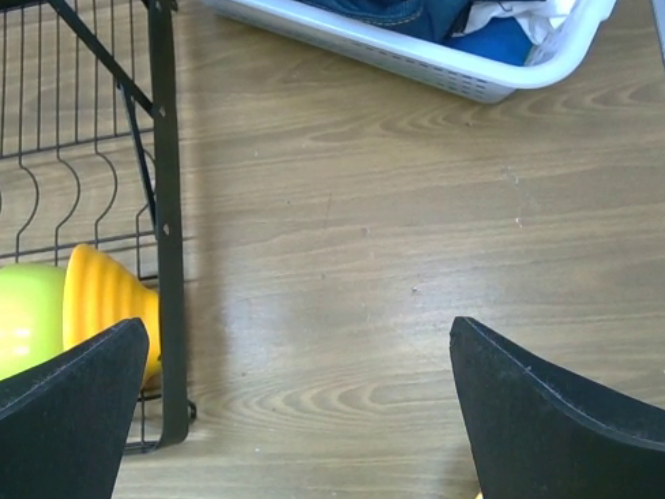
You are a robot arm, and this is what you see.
Prompt: From the camera's point of view, which is nearer: the spot at pixel [281, 327] or the spot at pixel [491, 338]?
Response: spot at pixel [491, 338]

Prompt: Find the real distance, not the image one, between the spot at pixel [513, 78] and the spot at pixel [530, 98]. [cm]
Response: 12.1

Prompt: From the camera's point of view, is the spot at pixel [187, 314] or the spot at pixel [513, 78] farther away?
Response: spot at pixel [187, 314]

Prompt: Which of the spot at pixel [82, 322] or the spot at pixel [530, 98] is the shorter distance from the camera?
Response: spot at pixel [82, 322]

Prompt: How far apart are the spot at pixel [491, 338] and the spot at pixel [59, 462] in real space, point to point, in cm?
Response: 9.3

Prompt: Could you check if the spot at pixel [59, 462] is closer to the camera than 7 centimetres? True or false?
Response: False

